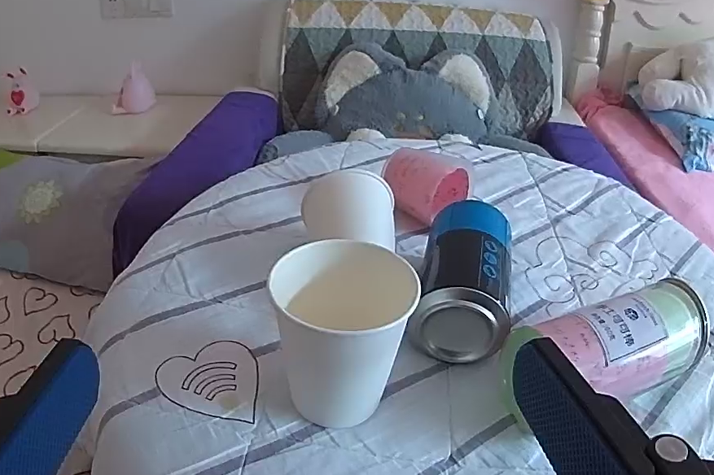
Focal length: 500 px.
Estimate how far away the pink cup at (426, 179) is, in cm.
42.5
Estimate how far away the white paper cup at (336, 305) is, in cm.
27.1
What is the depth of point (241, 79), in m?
1.42
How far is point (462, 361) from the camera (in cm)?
29.0
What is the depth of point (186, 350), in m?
0.30
